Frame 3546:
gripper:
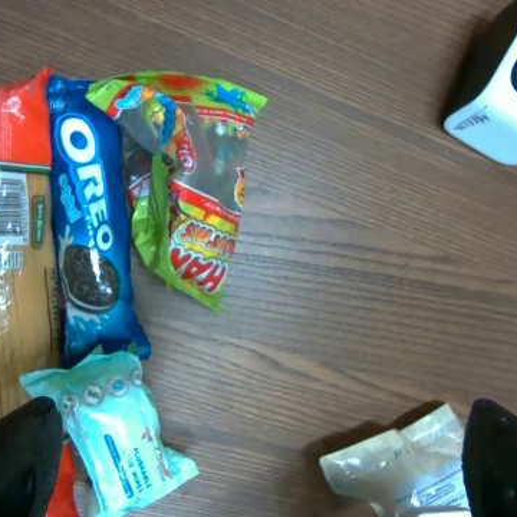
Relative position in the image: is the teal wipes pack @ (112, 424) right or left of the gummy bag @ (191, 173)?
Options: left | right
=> left
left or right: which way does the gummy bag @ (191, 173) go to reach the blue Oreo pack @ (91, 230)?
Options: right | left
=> left
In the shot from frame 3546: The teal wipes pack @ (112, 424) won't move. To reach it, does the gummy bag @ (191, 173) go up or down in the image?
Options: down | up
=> down
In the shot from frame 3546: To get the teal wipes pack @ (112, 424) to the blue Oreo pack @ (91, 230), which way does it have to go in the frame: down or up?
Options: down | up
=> up
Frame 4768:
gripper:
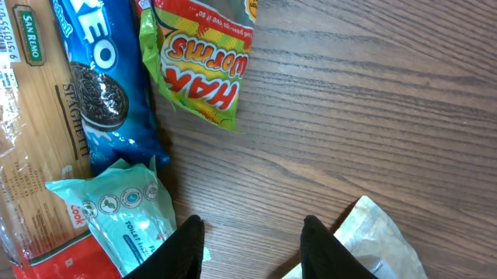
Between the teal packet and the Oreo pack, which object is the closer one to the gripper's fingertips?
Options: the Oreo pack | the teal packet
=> the teal packet
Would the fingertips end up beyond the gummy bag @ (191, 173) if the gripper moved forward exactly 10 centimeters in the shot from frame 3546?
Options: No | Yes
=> No
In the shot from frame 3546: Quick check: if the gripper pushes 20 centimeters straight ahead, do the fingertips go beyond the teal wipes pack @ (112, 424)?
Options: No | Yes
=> Yes
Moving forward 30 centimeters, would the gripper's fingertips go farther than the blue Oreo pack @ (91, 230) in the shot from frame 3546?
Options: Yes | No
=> Yes
